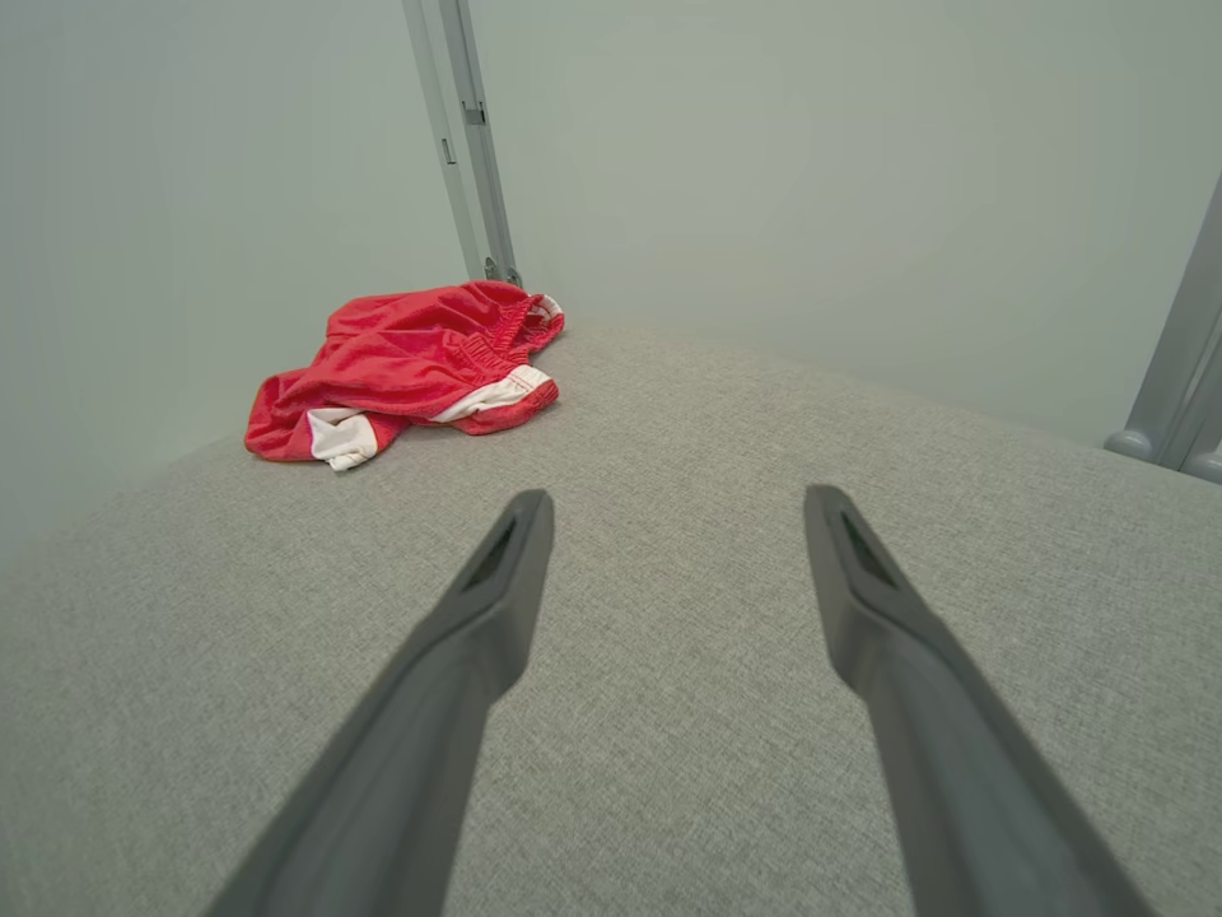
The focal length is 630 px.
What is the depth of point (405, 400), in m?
0.397
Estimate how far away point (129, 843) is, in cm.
21.7
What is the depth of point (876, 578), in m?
0.085
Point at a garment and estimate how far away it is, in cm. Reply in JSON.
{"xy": [420, 361], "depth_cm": 42.0}
